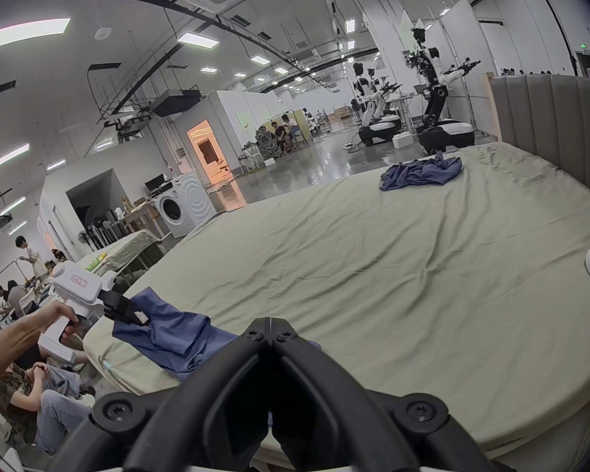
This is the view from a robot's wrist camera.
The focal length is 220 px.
**i need the depth for the point at [365, 218]
a. 26.8 inches
b. 5.6 inches
c. 12.2 inches
d. 2.5 inches**
a

**I need to know which of the point at [272, 234] and the point at [256, 305] is farther from the camera.
a. the point at [256, 305]
b. the point at [272, 234]**
b

**how far away is the point at [201, 243] from the camera in this shot
a. 41.4 inches
b. 62.9 inches**
a

**The point at [449, 157] is how far from the camera?
a. 21.4 inches
b. 13.6 inches
c. 33.6 inches**
c

**From this vantage point, how far off is the point at [315, 110]?
a. 272.8 inches
b. 580.1 inches**
a

**Quick check: how far is the point at [107, 131] from the point at [315, 110]?
a. 285.7 inches
b. 526.0 inches
c. 968.4 inches
d. 1783.0 inches**
a

**The point at [256, 305] is how far from the point at [201, 243]?
a. 47.6 inches
b. 149.0 inches
c. 26.9 inches
d. 84.3 inches**
c

**What is the direct line distance between the point at [365, 218] and the point at [449, 157]?
a. 42.4 inches
b. 24.9 inches
c. 122.8 inches
d. 72.2 inches**
b

